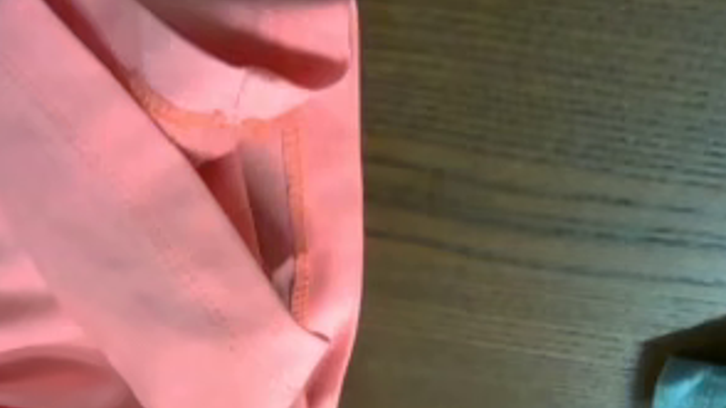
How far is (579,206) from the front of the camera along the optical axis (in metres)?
0.189

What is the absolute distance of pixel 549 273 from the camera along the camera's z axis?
200mm

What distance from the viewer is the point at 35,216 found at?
0.662 feet

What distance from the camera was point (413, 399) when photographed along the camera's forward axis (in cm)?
23.0

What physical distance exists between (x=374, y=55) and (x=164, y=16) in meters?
0.046

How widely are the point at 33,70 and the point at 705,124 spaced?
0.149 meters

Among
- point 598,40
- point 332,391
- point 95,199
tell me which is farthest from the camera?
point 332,391

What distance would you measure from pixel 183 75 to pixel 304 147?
0.031m

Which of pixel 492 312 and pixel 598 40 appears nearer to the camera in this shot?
pixel 598 40

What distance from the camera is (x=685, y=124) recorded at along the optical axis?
0.174 meters

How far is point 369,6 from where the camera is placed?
0.595ft

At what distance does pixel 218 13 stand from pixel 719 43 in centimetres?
10.7

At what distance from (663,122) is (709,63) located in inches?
0.63

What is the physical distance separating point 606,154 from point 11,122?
0.136 m

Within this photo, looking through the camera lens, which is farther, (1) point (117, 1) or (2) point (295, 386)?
(2) point (295, 386)

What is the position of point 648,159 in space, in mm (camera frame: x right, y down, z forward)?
(66, -10, 180)

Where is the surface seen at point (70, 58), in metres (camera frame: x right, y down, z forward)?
(-0.062, -0.031, 0.186)

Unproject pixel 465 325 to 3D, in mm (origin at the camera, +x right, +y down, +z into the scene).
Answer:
(28, 33, 213)

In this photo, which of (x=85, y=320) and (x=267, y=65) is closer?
(x=267, y=65)

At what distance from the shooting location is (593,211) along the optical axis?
0.621 ft

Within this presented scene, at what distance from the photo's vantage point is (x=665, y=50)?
16.9 centimetres

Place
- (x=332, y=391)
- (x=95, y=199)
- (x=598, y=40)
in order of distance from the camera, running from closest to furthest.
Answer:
(x=598, y=40), (x=95, y=199), (x=332, y=391)

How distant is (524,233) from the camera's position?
7.72 inches
